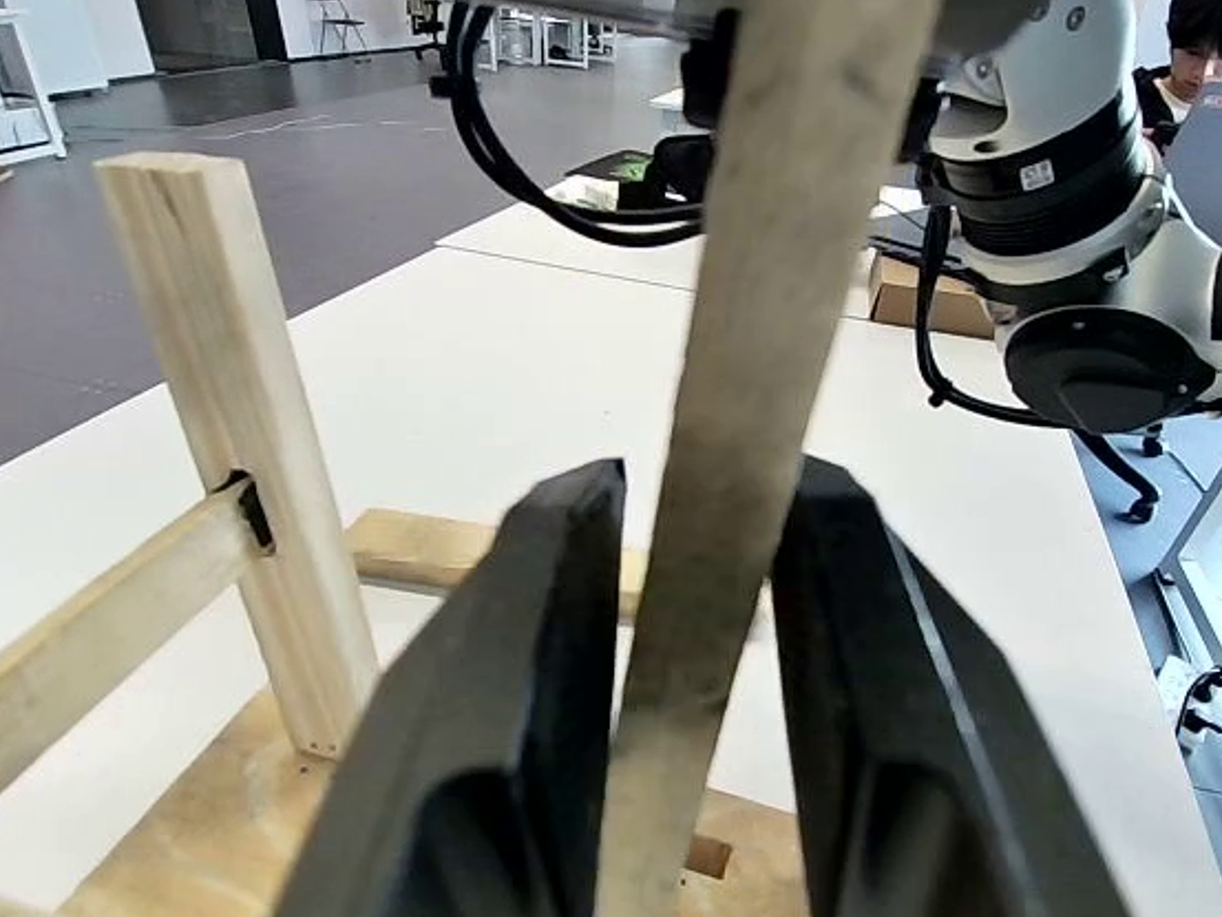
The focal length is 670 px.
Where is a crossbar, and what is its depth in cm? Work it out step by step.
Position in the image: (45, 652)
Opposite edges: (33, 626), (101, 702)
Apparent span = sqrt((101 - 33)**2 + (702 - 626)**2) = 102 px
Real span ~ 2.3 cm
Distance from the camera = focal length * real span / apparent span = 670 * 2.3 / 102 = 15.1 cm
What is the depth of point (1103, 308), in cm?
26.8
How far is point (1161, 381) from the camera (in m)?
0.269
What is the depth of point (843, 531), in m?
0.074
